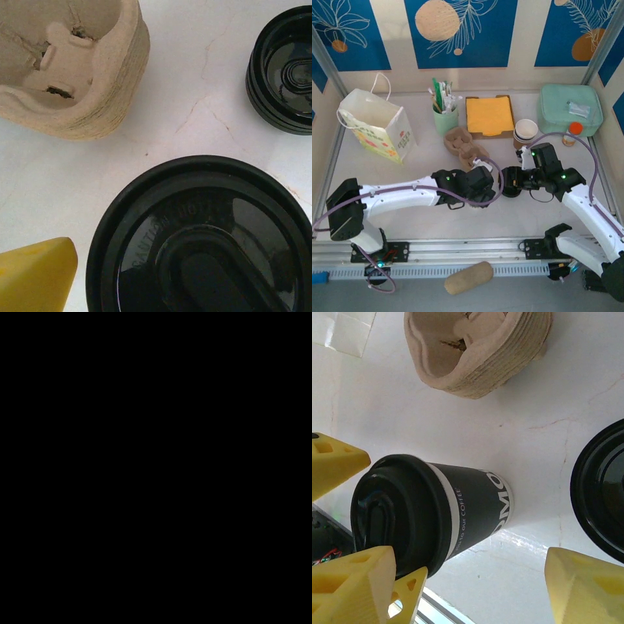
Right now, the lid near <203, 240> is 7 millimeters from the gripper tips.
